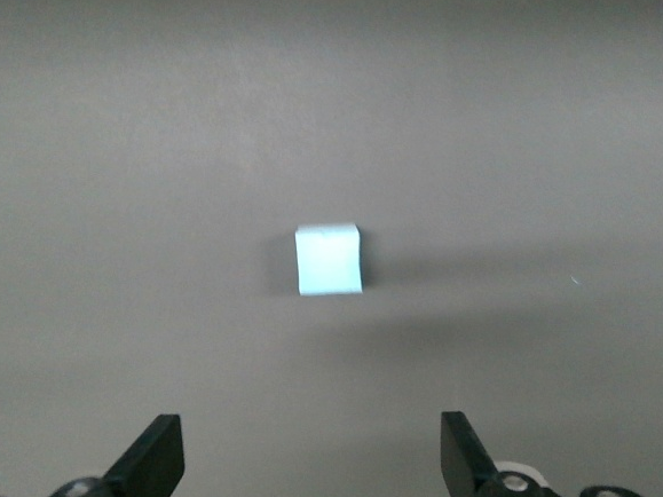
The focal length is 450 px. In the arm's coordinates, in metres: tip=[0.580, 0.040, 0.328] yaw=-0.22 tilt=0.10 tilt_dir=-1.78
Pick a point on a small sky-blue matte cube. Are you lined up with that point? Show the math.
Small sky-blue matte cube: at (329, 249)
Going straight down, the gripper lands at: (330, 283)
Gap right in the image: about 0.000 m
Gap up in the image: about 0.034 m
Image right, in the arm's axes = (cos(yaw), sin(yaw)) = (cos(-0.22), sin(-0.22)) = (0.976, -0.218)
Image up, in the arm's axes = (-sin(yaw), cos(yaw)) = (0.218, 0.976)
Move = gap right * image right + gap up * image up = 0.000 * (0.976, -0.218) + 0.034 * (0.218, 0.976) = (0.007, 0.033) m
New position = tip + move = (0.580, 0.040) + (0.007, 0.033) = (0.587, 0.073) m
Distance to move = sqrt(0.007^2 + 0.033^2) = 0.034 m
Lined up (within 0.02 m)? 0.034 >= 0.02, so no
